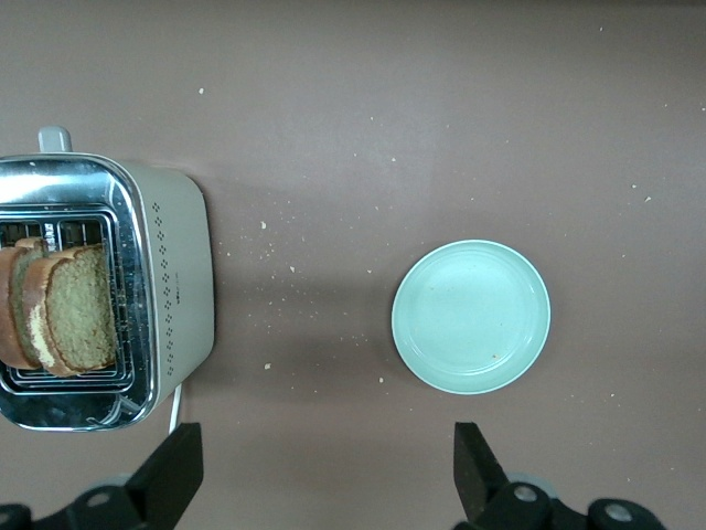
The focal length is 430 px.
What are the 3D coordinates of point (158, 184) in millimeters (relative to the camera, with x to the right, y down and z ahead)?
(-191, -81, 409)

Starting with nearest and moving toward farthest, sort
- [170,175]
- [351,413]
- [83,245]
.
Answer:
[83,245], [170,175], [351,413]

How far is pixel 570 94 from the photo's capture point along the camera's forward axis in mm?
514

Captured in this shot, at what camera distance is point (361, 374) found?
0.57m

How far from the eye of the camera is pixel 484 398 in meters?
0.57

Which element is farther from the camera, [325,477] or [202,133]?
[325,477]

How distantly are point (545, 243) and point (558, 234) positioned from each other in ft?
0.07

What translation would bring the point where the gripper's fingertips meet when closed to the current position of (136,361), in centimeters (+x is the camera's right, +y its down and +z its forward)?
(-18.5, 1.9, 21.1)

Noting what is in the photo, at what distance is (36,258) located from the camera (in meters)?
0.34

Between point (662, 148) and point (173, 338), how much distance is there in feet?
1.99

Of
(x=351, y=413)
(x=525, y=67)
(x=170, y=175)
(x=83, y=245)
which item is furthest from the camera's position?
(x=351, y=413)

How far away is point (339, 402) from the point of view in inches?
22.51

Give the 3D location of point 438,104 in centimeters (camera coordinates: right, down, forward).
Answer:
(9.9, -20.0, 51.7)

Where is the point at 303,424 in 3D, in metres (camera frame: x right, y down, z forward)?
(-0.071, 0.209, 0.576)

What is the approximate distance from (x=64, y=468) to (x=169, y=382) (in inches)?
12.67

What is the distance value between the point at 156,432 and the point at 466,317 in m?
0.44

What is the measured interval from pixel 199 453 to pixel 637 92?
60.6cm

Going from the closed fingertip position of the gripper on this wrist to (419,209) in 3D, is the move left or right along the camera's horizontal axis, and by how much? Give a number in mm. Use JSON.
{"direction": "right", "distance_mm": 89}

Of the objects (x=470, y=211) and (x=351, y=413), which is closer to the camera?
(x=470, y=211)

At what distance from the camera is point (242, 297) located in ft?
1.81

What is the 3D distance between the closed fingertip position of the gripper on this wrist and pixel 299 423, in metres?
0.44

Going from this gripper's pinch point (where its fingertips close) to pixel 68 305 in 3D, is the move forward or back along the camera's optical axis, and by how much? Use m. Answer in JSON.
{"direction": "forward", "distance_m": 0.178}

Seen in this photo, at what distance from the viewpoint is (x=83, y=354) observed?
354mm

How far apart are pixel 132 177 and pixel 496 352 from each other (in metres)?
0.46

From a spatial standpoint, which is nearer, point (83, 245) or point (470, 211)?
point (83, 245)

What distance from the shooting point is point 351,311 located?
554 millimetres

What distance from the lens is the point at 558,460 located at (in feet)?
1.91
